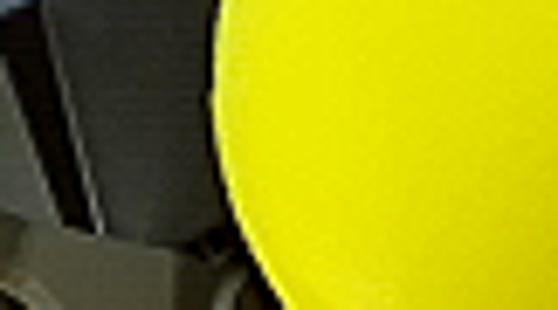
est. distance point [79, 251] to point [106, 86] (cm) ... 22
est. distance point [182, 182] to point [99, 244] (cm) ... 15
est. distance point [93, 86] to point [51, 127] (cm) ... 5
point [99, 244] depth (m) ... 0.30
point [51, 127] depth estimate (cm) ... 50
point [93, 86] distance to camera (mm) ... 492
